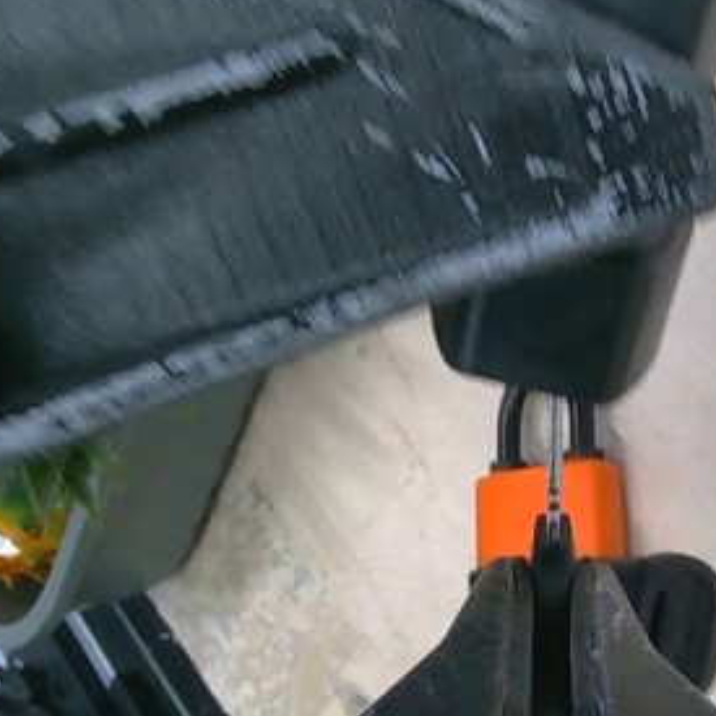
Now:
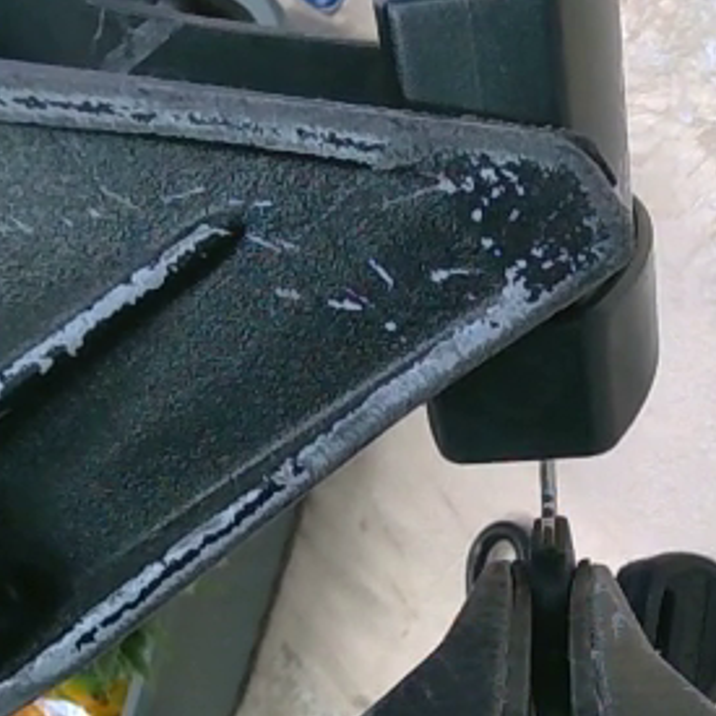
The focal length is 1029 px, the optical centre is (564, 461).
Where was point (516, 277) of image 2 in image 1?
moved
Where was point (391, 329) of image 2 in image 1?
moved
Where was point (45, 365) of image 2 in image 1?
moved
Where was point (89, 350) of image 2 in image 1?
moved
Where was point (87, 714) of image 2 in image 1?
[14, 547]
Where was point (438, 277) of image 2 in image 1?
moved
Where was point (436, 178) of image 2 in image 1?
moved
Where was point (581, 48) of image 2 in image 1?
moved
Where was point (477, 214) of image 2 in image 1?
moved
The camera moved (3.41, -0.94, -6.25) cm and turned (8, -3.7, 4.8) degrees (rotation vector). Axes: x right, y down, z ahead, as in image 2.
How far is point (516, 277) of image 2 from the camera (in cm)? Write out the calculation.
Same point in image 1: it moved, so can't triangulate
Estimated depth ≈ 9.4 cm
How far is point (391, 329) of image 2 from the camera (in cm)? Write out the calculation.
Same point in image 1: it moved, so can't triangulate
Estimated depth ≈ 9.6 cm
